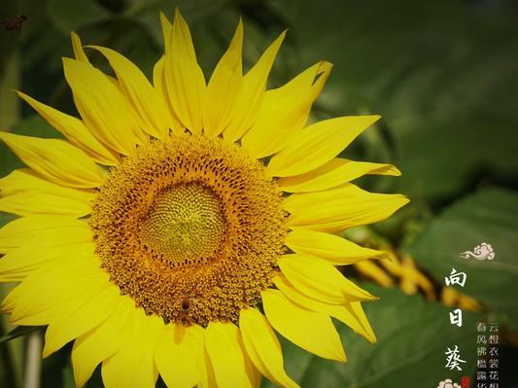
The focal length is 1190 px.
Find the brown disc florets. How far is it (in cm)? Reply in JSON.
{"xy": [190, 229], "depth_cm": 70.0}
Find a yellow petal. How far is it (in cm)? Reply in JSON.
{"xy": [340, 208], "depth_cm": 65.8}
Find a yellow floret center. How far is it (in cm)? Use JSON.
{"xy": [184, 225], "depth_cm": 70.0}
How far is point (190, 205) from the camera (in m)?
0.707
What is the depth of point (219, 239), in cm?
69.6
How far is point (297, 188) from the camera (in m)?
0.670
